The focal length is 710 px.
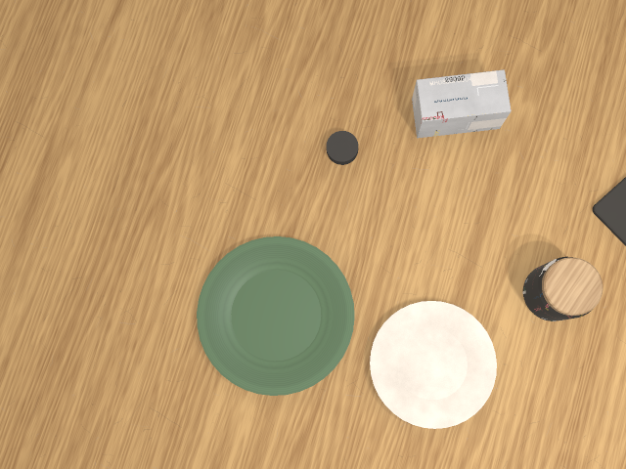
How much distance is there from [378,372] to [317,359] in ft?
0.304

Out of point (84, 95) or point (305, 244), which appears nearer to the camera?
point (305, 244)

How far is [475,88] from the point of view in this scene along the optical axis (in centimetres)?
105.1

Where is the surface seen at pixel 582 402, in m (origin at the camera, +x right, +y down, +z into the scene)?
(0.398, 0.248, 1.048)

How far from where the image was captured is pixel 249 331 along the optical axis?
42.77 inches

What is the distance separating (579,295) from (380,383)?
30.8 centimetres

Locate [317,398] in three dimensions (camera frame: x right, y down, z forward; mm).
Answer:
(7, 247, 1069)

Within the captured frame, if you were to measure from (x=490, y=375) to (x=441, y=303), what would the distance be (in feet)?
0.415

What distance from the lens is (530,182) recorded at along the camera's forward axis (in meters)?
1.107

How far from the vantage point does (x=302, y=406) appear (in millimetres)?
1067

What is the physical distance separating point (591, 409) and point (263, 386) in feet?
1.593

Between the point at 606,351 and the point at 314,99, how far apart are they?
0.594 metres

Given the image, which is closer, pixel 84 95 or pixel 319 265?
pixel 319 265

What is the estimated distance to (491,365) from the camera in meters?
1.047

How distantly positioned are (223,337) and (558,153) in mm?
595

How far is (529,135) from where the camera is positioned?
44.10 inches

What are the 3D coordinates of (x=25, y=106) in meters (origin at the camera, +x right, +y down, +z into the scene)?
(-0.474, -0.211, 1.171)

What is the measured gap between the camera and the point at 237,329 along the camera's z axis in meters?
1.088

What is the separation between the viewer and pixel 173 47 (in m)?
1.175

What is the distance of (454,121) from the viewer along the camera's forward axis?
1063 mm
